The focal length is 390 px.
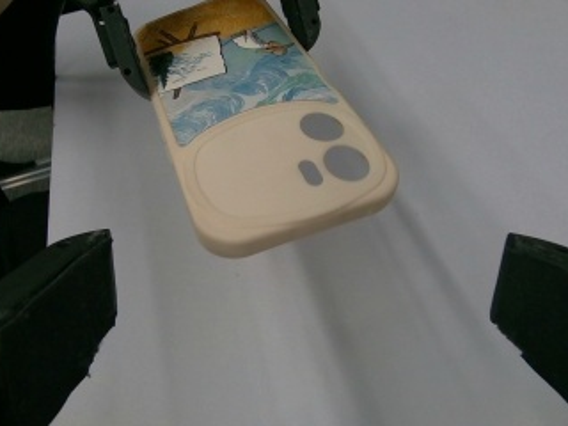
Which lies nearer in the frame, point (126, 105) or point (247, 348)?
point (247, 348)

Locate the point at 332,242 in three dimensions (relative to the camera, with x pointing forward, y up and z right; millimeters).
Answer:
(254, -19, 31)

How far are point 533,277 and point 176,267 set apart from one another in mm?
214

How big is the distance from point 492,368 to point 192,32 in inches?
9.08

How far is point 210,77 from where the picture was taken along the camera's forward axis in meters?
0.165

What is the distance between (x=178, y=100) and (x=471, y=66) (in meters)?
0.275

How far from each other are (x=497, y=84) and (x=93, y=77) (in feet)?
1.205

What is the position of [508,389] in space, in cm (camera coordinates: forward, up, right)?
(20.1, -9.0, 11.4)

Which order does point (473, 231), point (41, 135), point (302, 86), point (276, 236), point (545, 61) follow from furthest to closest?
point (41, 135)
point (545, 61)
point (473, 231)
point (302, 86)
point (276, 236)

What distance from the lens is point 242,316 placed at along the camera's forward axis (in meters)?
0.233

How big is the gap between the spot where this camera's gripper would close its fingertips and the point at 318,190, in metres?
0.033

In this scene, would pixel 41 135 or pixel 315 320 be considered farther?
pixel 41 135

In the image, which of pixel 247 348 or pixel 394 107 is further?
pixel 394 107

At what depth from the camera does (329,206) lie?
0.138 metres

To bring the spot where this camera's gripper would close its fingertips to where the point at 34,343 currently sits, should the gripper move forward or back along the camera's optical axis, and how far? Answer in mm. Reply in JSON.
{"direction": "back", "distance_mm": 54}

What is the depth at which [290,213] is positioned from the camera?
0.137 m

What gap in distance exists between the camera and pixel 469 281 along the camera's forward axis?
0.233 meters

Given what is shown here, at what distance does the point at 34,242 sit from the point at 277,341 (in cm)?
28.3

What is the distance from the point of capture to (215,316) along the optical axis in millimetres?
234

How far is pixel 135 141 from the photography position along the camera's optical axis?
320 mm

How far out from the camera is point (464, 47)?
0.344m

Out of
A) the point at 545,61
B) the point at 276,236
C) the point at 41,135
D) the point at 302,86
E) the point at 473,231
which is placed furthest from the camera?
the point at 41,135

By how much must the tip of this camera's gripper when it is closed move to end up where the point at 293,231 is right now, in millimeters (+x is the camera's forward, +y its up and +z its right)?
(23, 0, 0)

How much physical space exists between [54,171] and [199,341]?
199 millimetres

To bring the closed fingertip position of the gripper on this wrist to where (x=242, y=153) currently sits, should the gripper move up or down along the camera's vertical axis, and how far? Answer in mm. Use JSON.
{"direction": "up", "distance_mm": 28}

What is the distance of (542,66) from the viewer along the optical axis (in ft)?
1.060

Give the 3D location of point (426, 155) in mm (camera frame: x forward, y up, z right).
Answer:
(285, 42, 103)
